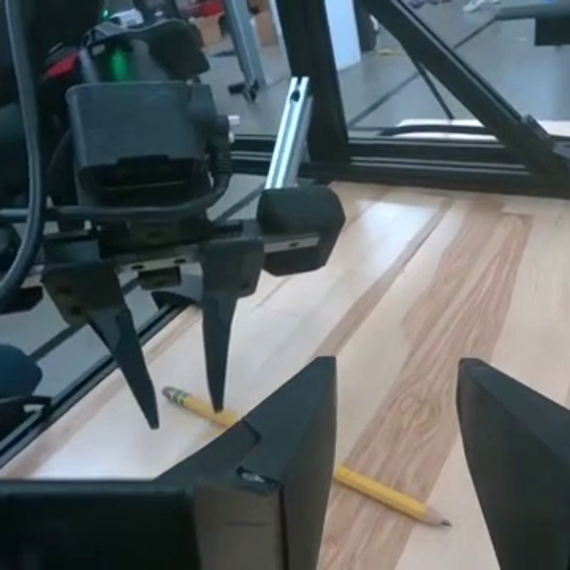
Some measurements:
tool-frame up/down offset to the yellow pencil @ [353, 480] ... 5 inches down
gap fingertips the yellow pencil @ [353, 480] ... 6 inches
